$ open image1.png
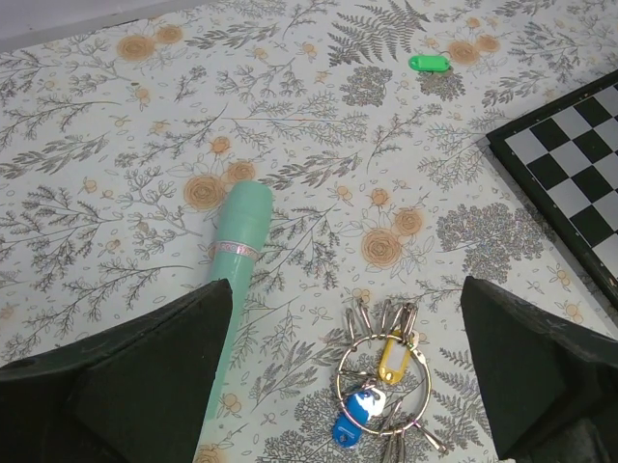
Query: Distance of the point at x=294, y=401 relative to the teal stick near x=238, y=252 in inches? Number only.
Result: 5.3
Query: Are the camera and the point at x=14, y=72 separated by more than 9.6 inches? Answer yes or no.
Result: yes
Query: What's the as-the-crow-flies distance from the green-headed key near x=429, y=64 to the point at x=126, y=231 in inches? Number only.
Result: 15.0
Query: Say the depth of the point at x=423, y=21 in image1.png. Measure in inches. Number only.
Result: 20.5
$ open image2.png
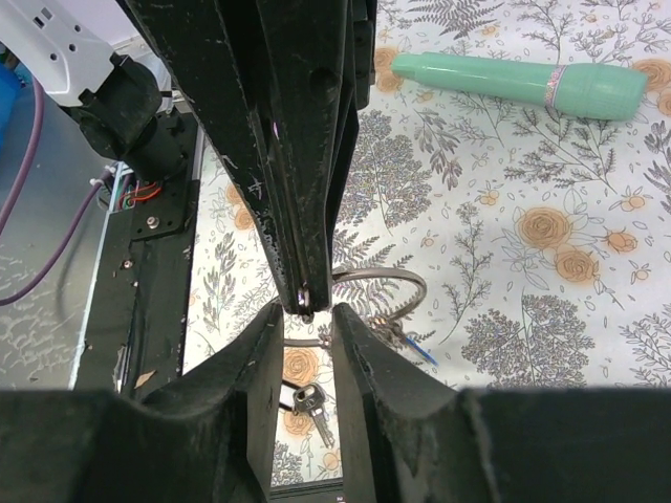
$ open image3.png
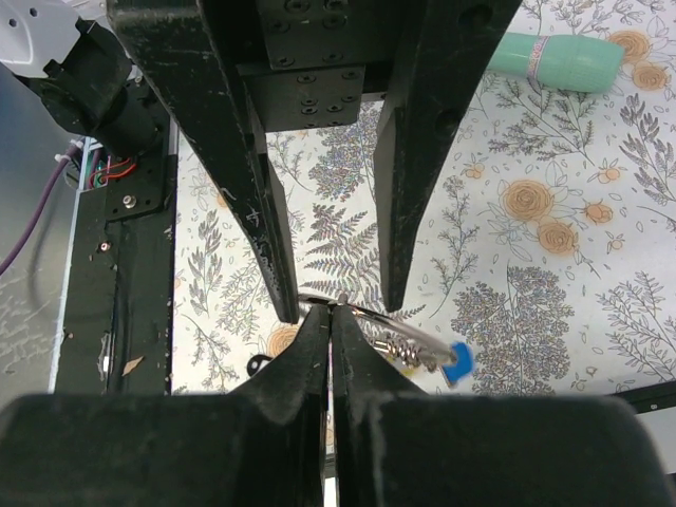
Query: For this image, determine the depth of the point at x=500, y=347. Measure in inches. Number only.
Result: 13.8
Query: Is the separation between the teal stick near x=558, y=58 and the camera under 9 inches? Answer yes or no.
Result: no
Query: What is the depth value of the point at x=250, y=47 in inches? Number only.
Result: 5.0
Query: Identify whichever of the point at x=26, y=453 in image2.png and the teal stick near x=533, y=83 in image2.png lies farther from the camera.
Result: teal stick near x=533, y=83 in image2.png
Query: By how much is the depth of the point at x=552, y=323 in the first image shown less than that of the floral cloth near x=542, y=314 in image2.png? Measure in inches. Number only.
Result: 10.2
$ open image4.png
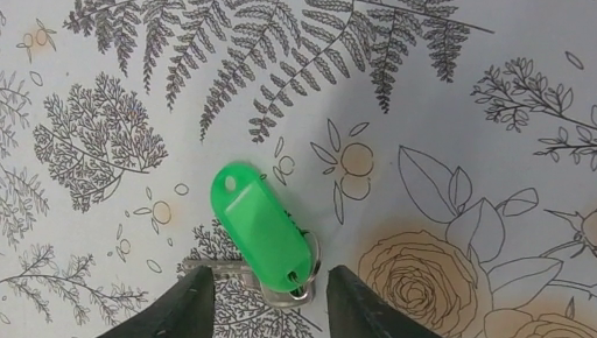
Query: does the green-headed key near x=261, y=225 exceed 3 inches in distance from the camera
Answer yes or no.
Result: yes
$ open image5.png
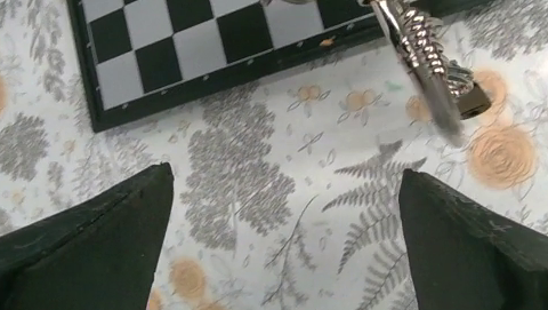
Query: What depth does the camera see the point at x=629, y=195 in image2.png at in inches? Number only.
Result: 14.9
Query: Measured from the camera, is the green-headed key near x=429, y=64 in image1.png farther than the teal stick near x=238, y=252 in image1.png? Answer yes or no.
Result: yes
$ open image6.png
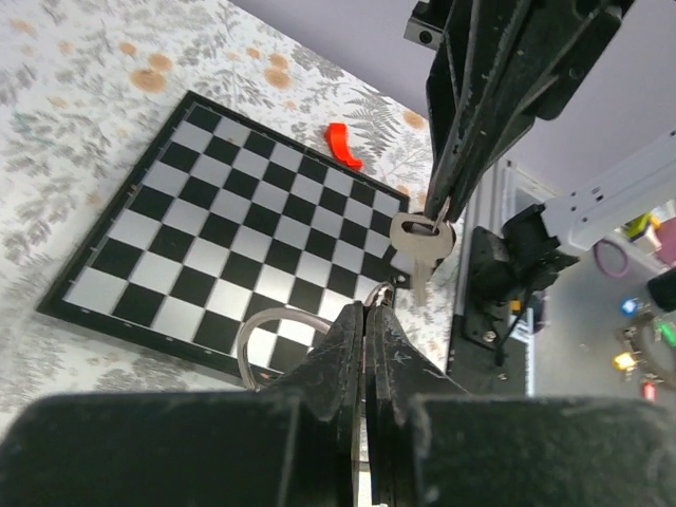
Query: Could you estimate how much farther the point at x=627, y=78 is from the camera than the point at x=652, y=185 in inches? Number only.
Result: 9.7
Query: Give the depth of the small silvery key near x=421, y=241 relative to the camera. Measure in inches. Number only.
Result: 6.5
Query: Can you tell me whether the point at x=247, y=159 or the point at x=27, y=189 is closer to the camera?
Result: point at x=27, y=189
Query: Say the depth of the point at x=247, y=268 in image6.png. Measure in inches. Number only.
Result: 18.8
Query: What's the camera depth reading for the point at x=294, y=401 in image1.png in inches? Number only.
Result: 13.7
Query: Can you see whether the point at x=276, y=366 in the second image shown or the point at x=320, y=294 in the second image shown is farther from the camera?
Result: point at x=320, y=294 in the second image shown
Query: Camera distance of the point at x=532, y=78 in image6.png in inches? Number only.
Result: 5.6
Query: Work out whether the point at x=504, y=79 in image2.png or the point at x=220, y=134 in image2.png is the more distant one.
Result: point at x=504, y=79 in image2.png
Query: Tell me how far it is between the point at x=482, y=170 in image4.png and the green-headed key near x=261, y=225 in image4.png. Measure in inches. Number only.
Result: 2.7
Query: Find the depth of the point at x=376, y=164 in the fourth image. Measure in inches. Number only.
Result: 6.1
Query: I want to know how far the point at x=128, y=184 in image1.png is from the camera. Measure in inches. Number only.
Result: 16.6
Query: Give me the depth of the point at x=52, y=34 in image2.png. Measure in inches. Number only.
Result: 14.5
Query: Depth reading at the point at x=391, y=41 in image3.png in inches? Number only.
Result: 5.1
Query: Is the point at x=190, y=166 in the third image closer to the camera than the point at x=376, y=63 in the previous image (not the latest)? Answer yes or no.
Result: no
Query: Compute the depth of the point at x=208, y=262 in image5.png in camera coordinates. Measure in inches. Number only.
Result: 14.7
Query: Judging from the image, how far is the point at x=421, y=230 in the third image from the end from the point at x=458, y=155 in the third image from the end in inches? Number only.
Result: 0.9
